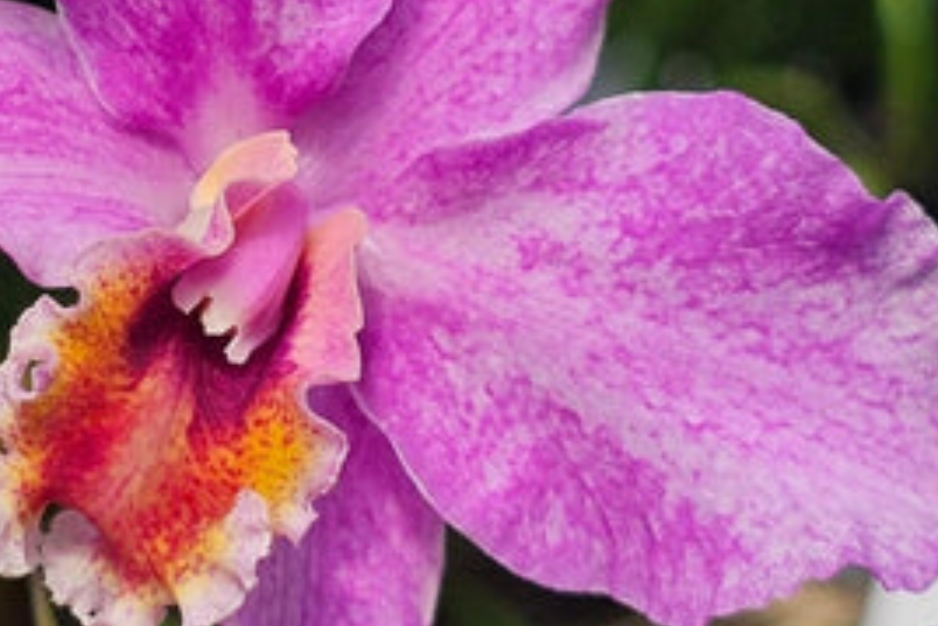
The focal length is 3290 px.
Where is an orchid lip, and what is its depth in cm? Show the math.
Position in the image: (173, 407)
Endpoints: (54, 596), (295, 159)
Size in pixels = √((295 - 54)² + (596 - 159)²) = 499 px
True size ≈ 4.5 cm
Depth = focal length × true size / size in pixels = 3290 × 4.5 / 499 = 29.7 cm
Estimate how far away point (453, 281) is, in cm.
30.7
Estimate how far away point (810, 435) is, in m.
0.292
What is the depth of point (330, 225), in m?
0.307
